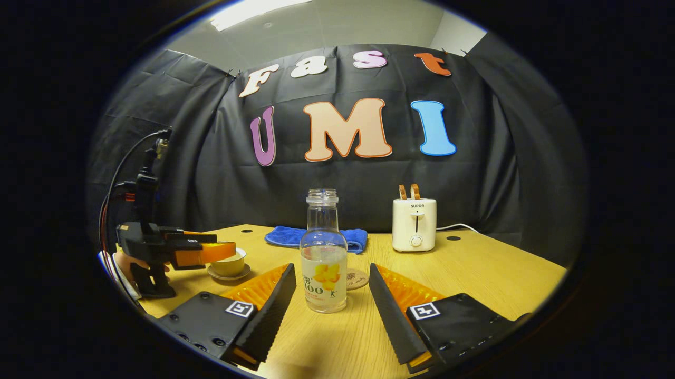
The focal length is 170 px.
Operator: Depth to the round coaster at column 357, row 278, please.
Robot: The depth is 0.285 m.
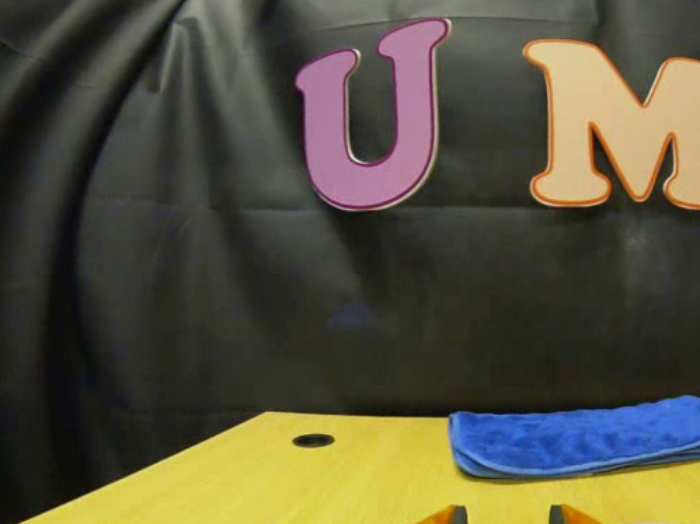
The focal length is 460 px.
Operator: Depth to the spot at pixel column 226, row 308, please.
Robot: The depth is 0.721 m.
